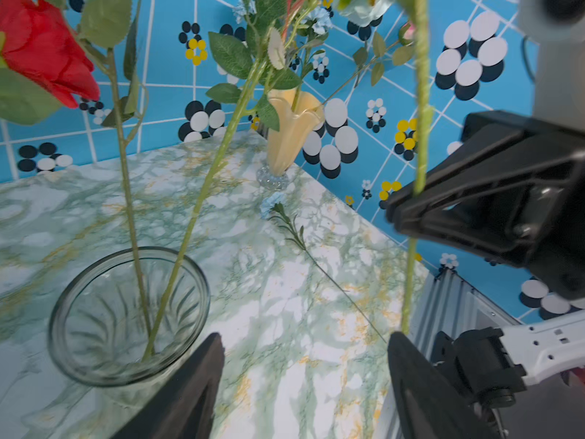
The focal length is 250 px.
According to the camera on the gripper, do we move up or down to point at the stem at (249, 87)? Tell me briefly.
Go up to aim at the stem at (249, 87).
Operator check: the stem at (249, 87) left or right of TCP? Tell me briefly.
Hmm, left.
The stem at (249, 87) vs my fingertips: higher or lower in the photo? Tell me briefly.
The stem at (249, 87) is higher in the photo.
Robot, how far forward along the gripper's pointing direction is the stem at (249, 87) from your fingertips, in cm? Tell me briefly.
I'd say 16.0 cm.
